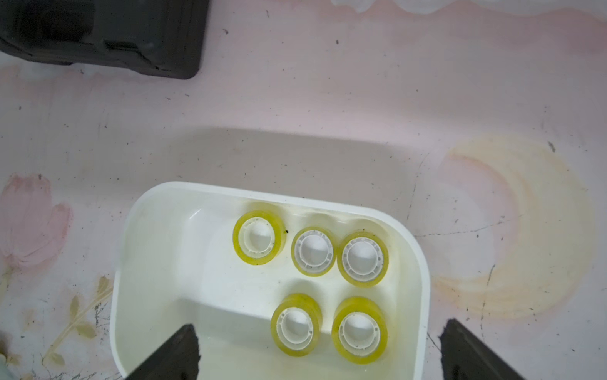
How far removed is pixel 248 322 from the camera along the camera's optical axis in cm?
26.6

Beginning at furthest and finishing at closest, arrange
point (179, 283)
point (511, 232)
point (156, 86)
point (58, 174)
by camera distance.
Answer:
point (58, 174), point (156, 86), point (179, 283), point (511, 232)

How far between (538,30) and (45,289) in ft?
1.905

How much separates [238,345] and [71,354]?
207 millimetres

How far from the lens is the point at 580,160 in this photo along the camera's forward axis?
0.694ft

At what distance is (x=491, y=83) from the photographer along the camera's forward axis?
22.9cm

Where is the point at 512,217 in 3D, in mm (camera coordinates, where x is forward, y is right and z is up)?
(221, 187, -23)

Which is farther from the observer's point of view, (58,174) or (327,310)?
(58,174)

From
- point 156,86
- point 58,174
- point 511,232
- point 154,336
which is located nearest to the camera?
point 511,232

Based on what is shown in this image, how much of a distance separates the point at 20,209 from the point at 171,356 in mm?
398

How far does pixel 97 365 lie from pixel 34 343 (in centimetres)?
8.9

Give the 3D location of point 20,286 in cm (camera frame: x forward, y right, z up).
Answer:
(33.0, -34.0, -10.8)

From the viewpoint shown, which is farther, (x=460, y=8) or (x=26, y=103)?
(x=26, y=103)

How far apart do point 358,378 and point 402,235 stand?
14.9 centimetres

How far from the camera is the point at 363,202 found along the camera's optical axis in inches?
9.78

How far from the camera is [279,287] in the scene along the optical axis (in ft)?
0.857

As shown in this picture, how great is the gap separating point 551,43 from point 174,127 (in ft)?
1.240

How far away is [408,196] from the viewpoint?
0.240 m

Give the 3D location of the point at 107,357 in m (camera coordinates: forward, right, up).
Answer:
(0.301, -0.219, -0.175)

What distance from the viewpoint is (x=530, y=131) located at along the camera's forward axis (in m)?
0.221

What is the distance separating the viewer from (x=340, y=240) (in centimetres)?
24.9

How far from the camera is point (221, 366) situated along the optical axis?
0.843 feet

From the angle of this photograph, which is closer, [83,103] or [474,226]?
[474,226]
